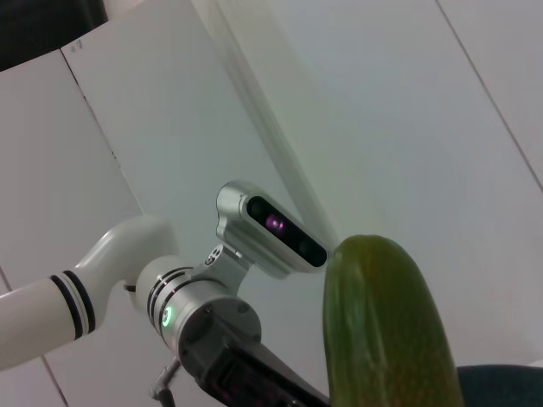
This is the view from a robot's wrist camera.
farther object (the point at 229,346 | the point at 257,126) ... the point at 257,126
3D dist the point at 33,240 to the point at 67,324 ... 100 cm
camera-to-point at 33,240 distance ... 131 cm
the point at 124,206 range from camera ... 132 cm
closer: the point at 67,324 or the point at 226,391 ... the point at 226,391
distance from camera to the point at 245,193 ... 37 cm
